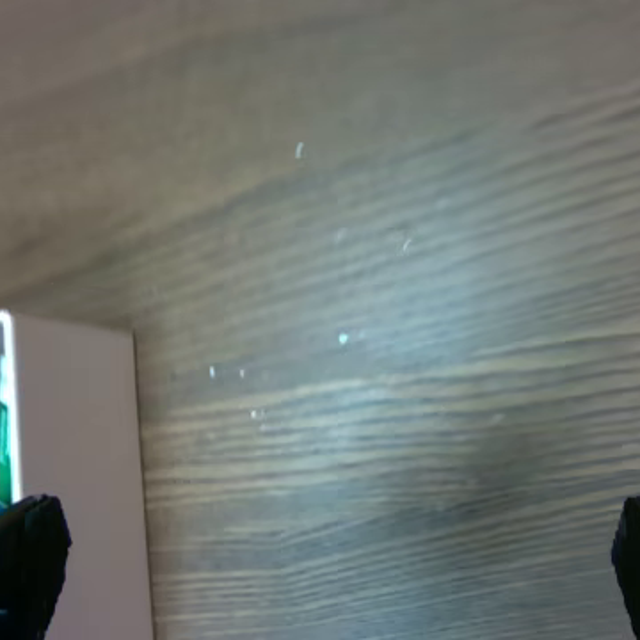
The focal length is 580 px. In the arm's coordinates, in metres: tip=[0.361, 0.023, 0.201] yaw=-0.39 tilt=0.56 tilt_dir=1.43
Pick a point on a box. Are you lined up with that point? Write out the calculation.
Box: at (63, 363)
Where the gripper would land: (394, 430)
Gap right in the picture ≈ -0.147 m
Gap up in the picture ≈ 0.031 m
Picture right, in the arm's axes = (cos(yaw), sin(yaw)) = (cos(-0.39), sin(-0.39)) = (0.925, -0.380)
Picture up, in the arm's axes = (-sin(yaw), cos(yaw)) = (0.380, 0.925)
Move = gap right × picture right + gap up × picture up = -0.147 × (0.925, -0.380) + 0.031 × (0.380, 0.925) = (-0.124, 0.085) m
New position = tip + move = (0.361, 0.023) + (-0.124, 0.085) = (0.237, 0.108) m
Distance to move = √((-0.124)² + 0.085²) = 0.150 m
Lined up (within 0.02 m)? 0.150 ≥ 0.02, so no
